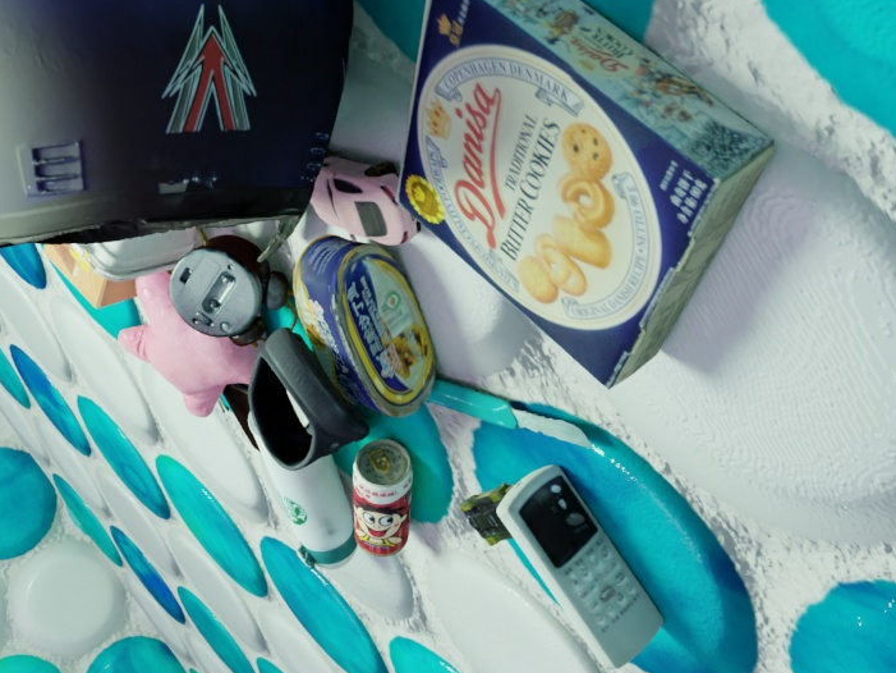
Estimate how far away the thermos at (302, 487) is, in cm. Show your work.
Edge pixels: (260, 395), (341, 562)
True size parallel to the image plane ≈ 18.8 cm
Apparent size = √((341 − 260)² + (562 − 395)²) = 186 px
Focal length ≈ 1170 px
Distance from the camera = focal length × true size / apparent size = 1170 × 18.8 / 186 = 118.3 cm
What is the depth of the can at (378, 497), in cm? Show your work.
Edge pixels: (383, 438), (383, 557)
True size parallel to the image plane ≈ 10.9 cm
Apparent size = 557 − 438 = 119 px
Distance from the camera = focal length × true size / apparent size = 1170 × 10.9 / 119 = 107.2 cm
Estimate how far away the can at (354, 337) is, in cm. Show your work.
Edge pixels: (321, 236), (406, 415)
True size parallel to the image plane ≈ 14.8 cm
Apparent size = √((406 − 321)² + (415 − 236)²) = 198 px
Distance from the camera = focal length × true size / apparent size = 1170 × 14.8 / 198 = 87.5 cm
